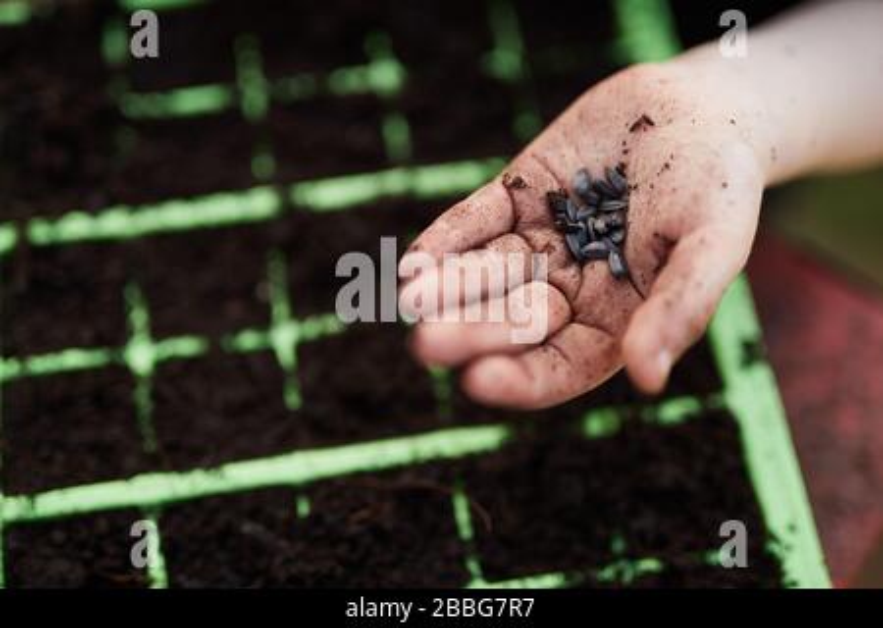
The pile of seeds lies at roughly 35.9 cm from the camera.
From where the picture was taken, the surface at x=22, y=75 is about 45.2 cm away.
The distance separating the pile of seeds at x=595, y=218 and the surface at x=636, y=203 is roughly 1.1 cm.
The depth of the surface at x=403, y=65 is 46.4 cm.
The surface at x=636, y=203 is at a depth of 35.6 cm.
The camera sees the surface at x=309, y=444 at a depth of 40.3 cm.
